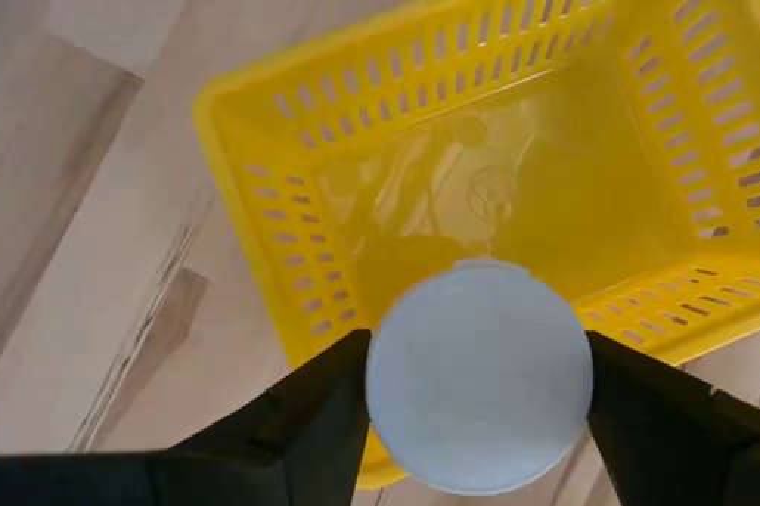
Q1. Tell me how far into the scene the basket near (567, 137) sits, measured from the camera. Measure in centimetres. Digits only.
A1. 18.1

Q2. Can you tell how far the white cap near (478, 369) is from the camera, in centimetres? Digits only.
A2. 8.8

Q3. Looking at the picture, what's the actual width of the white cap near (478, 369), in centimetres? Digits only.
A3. 4.2

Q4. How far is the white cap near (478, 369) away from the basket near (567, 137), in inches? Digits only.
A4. 4.8

